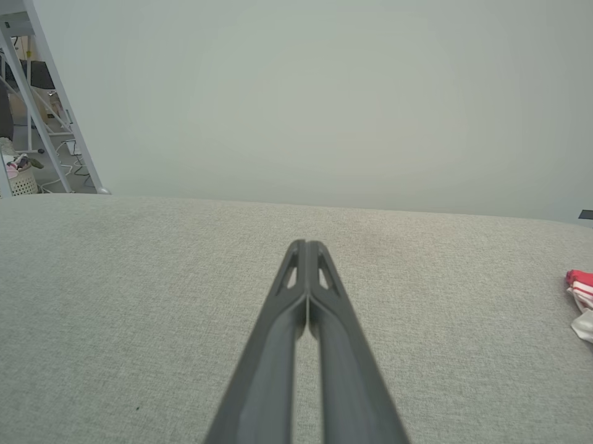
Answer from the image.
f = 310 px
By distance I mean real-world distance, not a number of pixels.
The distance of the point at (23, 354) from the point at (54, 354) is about 2.9 cm.
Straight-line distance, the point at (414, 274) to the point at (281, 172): 43.0 cm.
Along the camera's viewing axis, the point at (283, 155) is 65.8 cm out.
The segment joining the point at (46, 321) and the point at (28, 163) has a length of 155.9 cm.
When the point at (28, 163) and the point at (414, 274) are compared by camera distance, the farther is the point at (28, 163).
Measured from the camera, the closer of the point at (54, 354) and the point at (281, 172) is the point at (54, 354).
